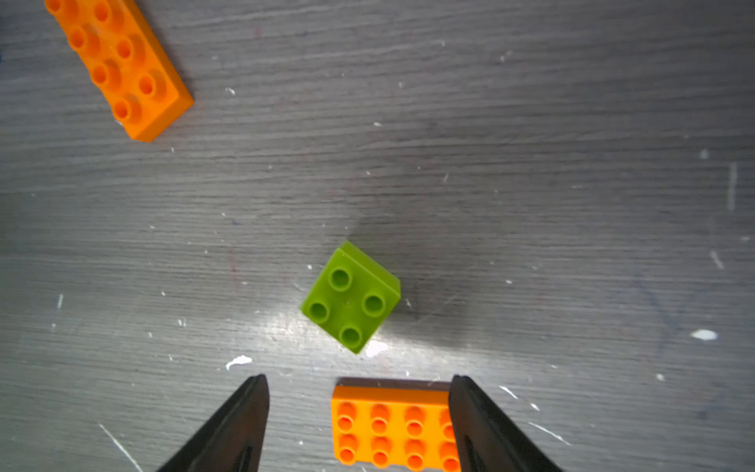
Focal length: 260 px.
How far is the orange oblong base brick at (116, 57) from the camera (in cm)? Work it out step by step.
Physical span ≈ 3.2 cm
Edge pixels: (90, 75), (153, 35)
Span in pixels = √((153 - 90)² + (75 - 35)²) = 75 px
Depth = focal length · physical span / span in pixels = 260 · 3.2 / 75 = 11.1 cm
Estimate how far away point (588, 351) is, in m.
0.114
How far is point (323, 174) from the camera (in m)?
0.119
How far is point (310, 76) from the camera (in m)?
0.113
